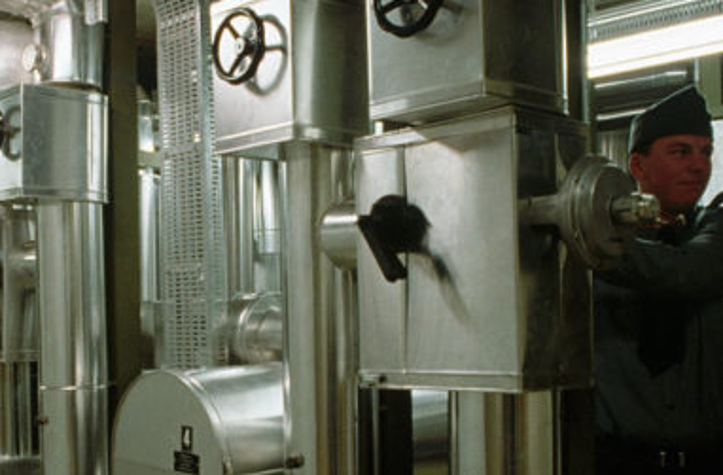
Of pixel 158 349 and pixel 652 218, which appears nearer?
pixel 652 218

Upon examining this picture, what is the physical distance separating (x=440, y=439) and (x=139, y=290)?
117 centimetres

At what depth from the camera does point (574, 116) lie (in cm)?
168

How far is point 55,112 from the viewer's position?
9.10ft

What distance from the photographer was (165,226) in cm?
274

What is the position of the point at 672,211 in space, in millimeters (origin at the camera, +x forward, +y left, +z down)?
(2180, -696, -54)

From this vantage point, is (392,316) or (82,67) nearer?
(392,316)

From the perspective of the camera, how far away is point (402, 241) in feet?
5.14

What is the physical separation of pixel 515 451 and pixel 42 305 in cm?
177

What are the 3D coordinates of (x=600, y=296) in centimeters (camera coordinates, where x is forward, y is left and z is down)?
(213, -53, 14)

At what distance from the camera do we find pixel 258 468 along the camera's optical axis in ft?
6.66

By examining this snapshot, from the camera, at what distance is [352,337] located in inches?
74.6

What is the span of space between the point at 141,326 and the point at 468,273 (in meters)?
1.90

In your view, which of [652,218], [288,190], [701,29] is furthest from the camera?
[701,29]

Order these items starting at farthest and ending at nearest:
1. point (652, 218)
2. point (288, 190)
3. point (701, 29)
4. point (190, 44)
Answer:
1. point (701, 29)
2. point (190, 44)
3. point (288, 190)
4. point (652, 218)

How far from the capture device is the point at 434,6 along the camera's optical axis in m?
1.50

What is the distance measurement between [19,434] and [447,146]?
2091 millimetres

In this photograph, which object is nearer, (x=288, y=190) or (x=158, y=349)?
(x=288, y=190)

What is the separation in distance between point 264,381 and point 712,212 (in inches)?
41.8

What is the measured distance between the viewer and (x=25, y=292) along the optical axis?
2.94m

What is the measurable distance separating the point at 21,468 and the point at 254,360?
1.08 metres

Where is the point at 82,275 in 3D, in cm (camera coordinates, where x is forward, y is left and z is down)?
(277, 85, 11)

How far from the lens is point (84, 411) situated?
2754mm
